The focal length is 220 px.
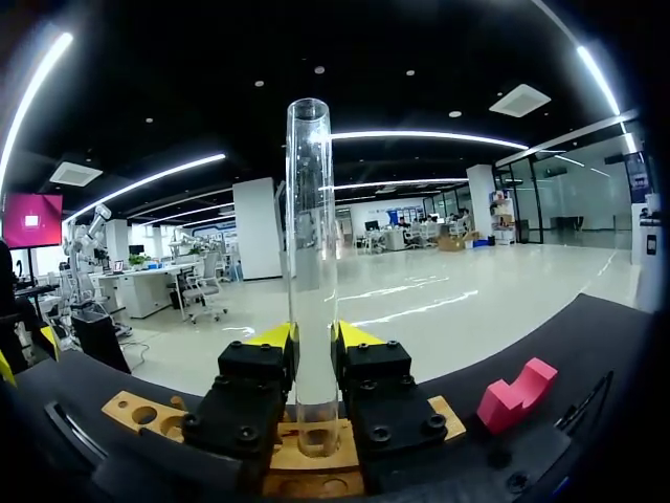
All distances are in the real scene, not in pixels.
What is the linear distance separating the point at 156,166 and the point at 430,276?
5172mm

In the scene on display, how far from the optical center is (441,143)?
4.023 m

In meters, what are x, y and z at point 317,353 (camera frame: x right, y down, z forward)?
(-0.002, 0.050, 0.092)

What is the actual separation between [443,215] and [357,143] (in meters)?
3.162

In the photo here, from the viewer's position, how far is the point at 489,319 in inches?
61.95

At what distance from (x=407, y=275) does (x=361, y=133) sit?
2.574m

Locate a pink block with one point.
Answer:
[516, 397]

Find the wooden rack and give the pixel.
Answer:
(135, 410)

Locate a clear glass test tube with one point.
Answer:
(312, 240)

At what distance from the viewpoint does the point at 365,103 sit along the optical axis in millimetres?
2824

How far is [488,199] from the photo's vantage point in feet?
15.267

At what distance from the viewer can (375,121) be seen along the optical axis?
3300 millimetres

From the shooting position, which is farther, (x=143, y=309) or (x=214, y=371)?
(x=143, y=309)

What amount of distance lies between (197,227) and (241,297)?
2790 millimetres

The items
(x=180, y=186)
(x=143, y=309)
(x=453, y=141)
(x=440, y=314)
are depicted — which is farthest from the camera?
(x=180, y=186)

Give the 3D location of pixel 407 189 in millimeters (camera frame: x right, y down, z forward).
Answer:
(2208, -1400, 5243)

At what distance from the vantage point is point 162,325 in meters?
2.289

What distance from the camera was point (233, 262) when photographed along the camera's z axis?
499.6 cm

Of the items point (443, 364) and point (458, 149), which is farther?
point (458, 149)

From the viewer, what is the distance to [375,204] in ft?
17.331
